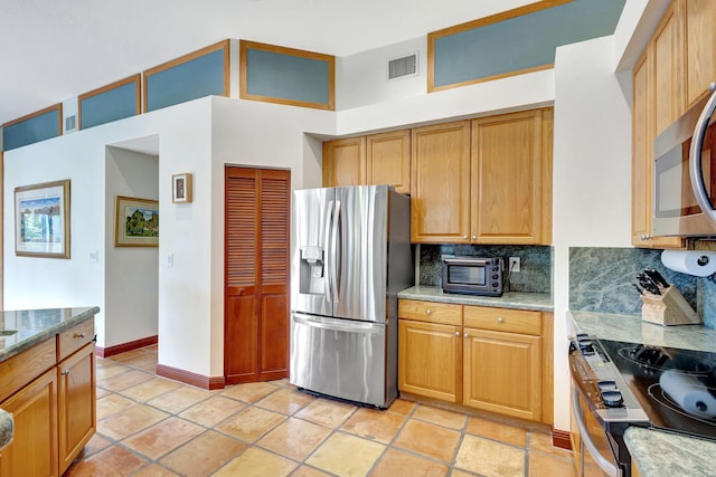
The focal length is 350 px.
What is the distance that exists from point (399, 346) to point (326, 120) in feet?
6.93

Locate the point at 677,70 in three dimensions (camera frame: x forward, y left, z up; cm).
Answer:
(139, -127, 67)

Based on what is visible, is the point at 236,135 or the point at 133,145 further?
the point at 133,145

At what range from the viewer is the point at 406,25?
2904 millimetres

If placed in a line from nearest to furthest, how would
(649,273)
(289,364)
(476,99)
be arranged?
(649,273), (476,99), (289,364)

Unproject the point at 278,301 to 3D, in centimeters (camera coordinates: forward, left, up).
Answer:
(322, 74, -58)

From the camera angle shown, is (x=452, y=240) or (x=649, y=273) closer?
(x=649, y=273)

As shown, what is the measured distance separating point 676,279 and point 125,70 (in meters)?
4.98

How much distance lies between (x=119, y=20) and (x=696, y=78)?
3.72 meters

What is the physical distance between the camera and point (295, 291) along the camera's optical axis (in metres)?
2.96

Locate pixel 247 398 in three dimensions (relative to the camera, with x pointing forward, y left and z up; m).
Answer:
(2.85, 0.90, -1.31)

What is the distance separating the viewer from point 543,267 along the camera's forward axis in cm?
280

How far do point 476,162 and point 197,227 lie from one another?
2420 millimetres

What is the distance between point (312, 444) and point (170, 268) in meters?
2.04

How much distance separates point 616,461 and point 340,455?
5.24 ft

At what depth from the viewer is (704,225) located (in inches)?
41.2

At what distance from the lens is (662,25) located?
5.07 feet

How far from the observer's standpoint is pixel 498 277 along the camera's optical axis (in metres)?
2.55

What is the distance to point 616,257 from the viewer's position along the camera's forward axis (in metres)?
2.04

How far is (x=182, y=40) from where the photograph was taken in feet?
10.4

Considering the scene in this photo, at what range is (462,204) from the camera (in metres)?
2.81

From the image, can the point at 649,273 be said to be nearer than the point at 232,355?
Yes

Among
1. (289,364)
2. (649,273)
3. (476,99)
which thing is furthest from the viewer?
(289,364)
